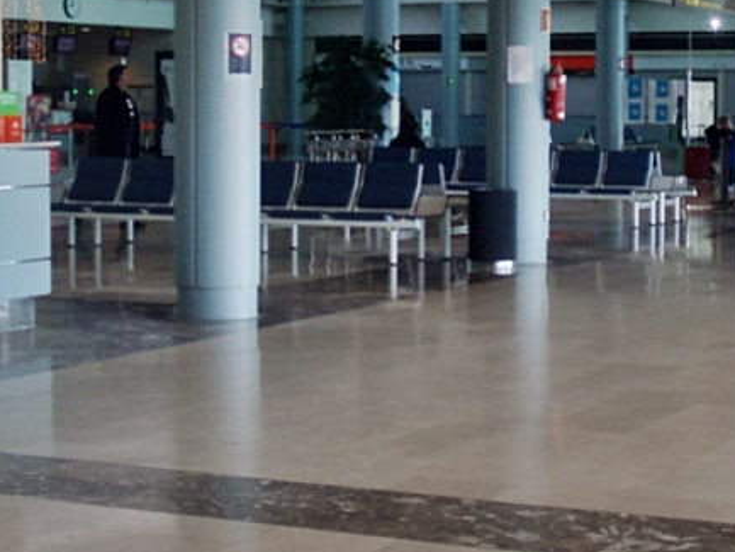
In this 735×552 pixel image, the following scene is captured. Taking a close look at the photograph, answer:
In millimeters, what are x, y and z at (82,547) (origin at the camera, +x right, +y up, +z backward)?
(-915, -873, -5523)

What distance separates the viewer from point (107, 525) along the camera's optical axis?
5809 mm

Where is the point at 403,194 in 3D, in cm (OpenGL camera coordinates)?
(33, 75, -1527)

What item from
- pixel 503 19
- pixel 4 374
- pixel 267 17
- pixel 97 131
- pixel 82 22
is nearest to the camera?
pixel 4 374

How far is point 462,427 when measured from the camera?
7446mm

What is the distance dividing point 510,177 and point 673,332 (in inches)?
196

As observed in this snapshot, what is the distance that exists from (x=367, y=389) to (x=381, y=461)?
5.68 ft

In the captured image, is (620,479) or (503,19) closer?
(620,479)

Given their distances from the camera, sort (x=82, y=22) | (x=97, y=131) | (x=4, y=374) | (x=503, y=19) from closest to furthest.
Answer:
(x=4, y=374) → (x=503, y=19) → (x=97, y=131) → (x=82, y=22)

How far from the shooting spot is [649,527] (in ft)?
18.5

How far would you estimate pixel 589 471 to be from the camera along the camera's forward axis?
21.4ft

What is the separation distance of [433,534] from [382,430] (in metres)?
1.81

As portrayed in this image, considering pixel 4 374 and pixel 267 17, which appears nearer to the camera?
pixel 4 374

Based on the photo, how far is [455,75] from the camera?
145 ft

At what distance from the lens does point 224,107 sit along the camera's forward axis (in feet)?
37.2

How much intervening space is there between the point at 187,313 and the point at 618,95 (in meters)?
26.5

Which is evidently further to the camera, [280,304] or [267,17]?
[267,17]

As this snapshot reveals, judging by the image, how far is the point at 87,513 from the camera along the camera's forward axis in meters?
5.98

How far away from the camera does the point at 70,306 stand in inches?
479

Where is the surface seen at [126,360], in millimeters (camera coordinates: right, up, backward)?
(-1360, -474, -9591)

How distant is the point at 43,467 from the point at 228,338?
12.3ft

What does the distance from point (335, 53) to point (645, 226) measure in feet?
32.7

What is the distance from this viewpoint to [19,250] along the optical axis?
35.3 ft
